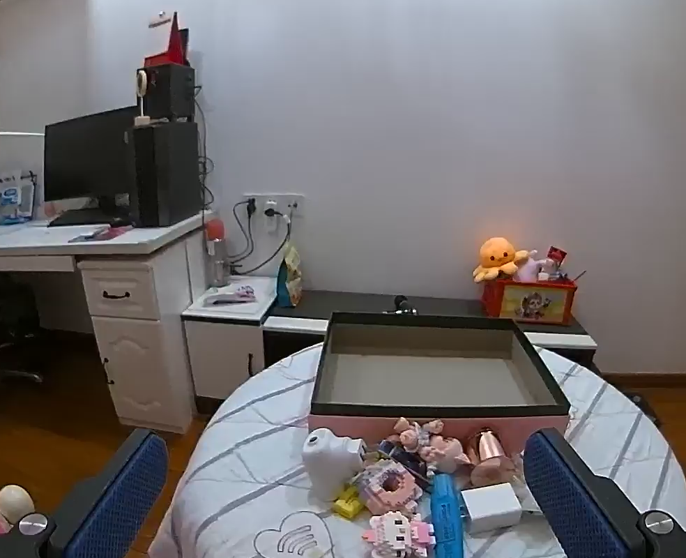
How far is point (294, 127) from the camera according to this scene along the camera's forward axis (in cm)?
159.6

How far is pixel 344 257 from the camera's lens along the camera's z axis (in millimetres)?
1732

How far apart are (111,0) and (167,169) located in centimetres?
103.7

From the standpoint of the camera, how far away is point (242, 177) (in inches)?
66.09

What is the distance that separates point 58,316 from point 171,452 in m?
1.28

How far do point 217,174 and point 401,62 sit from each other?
2.805 feet

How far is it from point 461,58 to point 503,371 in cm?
131.8

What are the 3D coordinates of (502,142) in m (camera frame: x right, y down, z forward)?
(0.609, -0.531, 1.520)

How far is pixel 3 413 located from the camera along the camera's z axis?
1405 mm

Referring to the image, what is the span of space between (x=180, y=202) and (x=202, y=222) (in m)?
0.13

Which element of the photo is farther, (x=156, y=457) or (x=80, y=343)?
(x=80, y=343)

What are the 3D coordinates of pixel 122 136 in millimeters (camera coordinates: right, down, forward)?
(-883, -587, 1506)

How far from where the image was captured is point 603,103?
1408 millimetres

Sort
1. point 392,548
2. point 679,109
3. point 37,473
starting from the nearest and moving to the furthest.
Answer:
point 392,548 → point 37,473 → point 679,109

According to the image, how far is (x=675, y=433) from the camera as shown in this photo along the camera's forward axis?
1370mm

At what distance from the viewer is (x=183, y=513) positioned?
0.34 m

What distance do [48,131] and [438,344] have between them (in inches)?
74.37

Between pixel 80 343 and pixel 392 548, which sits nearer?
pixel 392 548

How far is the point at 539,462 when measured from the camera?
0.314 ft

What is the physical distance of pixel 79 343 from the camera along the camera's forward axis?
205.4cm

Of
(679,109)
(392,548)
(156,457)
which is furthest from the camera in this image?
(679,109)

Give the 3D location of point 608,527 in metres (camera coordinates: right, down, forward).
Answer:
(0.053, 0.048, 0.063)

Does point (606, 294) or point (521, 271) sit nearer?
point (521, 271)
